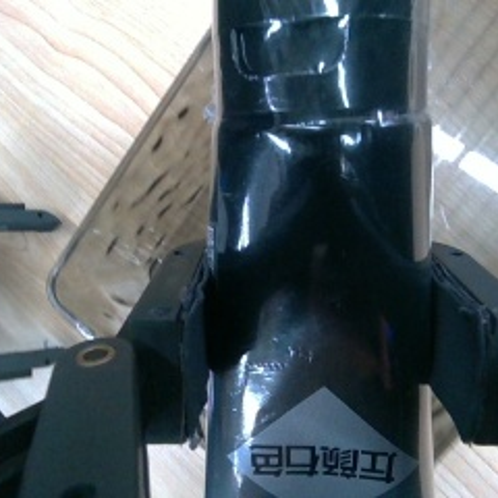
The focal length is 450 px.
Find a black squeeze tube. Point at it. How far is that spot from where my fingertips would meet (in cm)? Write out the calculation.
Where the fingertips would meet: at (310, 275), depth ≈ 11.2 cm
Black squeeze tube: at (316, 326), depth ≈ 7.7 cm
Ahead = object depth - fingertip depth = 7.7 - 11.2 = -3.5 cm
Right of the fingertips ≈ -0.2 cm
Down from the fingertips ≈ 0.7 cm
Distance = √(ahead² + right² + down²) = √((-3.5)² + (-0.2)² + 0.7²) = 3.6 cm
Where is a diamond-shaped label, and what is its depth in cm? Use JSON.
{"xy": [320, 455], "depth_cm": 7.7}
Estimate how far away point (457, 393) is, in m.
0.078
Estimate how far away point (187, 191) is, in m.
0.237
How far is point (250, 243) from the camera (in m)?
0.077
